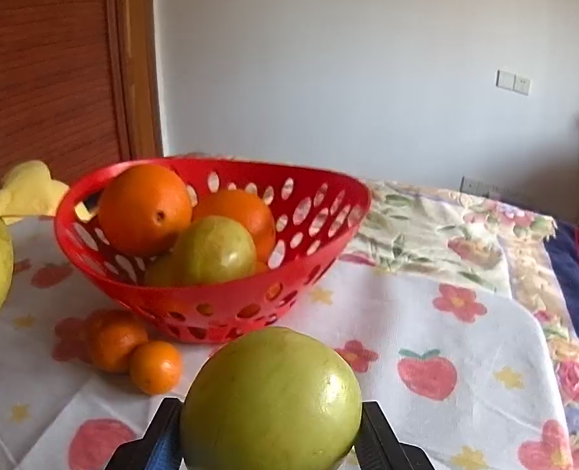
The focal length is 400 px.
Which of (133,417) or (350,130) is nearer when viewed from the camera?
(133,417)

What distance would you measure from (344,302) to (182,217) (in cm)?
15.3

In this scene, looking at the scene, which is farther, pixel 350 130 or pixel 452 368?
pixel 350 130

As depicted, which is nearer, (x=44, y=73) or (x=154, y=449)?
(x=154, y=449)

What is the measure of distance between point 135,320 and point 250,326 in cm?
8.2

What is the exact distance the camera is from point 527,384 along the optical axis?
25.3 centimetres

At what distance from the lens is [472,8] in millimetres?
1534

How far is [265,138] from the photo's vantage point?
2.219 m

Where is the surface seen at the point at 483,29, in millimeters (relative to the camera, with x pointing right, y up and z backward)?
(929, 1032, -1565)

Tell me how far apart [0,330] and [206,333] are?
210 millimetres

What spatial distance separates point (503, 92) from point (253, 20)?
51.83 inches

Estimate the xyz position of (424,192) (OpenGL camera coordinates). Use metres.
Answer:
(0.443, 0.151, -1.254)

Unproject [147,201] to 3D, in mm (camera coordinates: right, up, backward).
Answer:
(-104, 27, -279)

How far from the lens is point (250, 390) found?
0.088 metres

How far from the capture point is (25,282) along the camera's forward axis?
354 mm

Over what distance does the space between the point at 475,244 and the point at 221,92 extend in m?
1.685

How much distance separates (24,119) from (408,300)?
1043mm

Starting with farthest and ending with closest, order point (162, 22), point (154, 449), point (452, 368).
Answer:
point (162, 22), point (452, 368), point (154, 449)

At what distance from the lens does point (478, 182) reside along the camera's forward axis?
1.917 meters

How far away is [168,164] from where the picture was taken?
0.388 metres

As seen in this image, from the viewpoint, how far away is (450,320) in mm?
323

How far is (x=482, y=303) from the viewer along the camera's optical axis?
1.130 ft

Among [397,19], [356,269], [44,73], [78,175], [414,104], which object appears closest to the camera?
[356,269]
